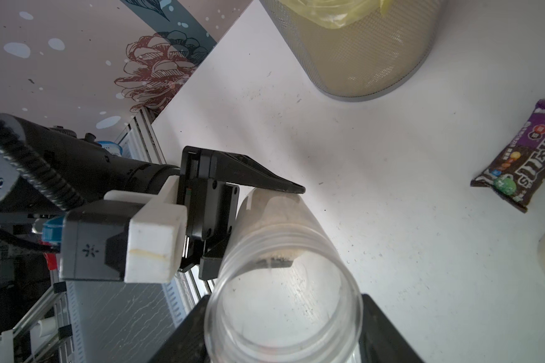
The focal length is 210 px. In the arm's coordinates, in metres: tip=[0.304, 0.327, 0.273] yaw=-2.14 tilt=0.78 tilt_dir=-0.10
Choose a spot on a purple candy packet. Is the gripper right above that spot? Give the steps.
Purple candy packet: at (523, 155)
Where the gripper would land: (354, 256)
Offset right in the picture ~ 0.201 m
Offset up in the picture ~ 0.117 m
Picture right, in the arm's axes = (cos(yaw), sin(yaw)) = (cos(-2.14), sin(-2.14)) = (-0.539, -0.842)
Picture up, in the arm's axes = (-sin(yaw), cos(yaw)) = (0.842, -0.539)
Move = offset right * picture right + offset up * picture up = 0.201 * (-0.539, -0.842) + 0.117 * (0.842, -0.539) = (-0.010, -0.232) m
Goal = tip + move = (0.304, 0.327) + (-0.010, -0.232) = (0.294, 0.095) m
Length of the move = sqrt((-0.010)**2 + (-0.232)**2) = 0.232 m
Lined up (within 0.02 m)? 0.232 >= 0.02, so no
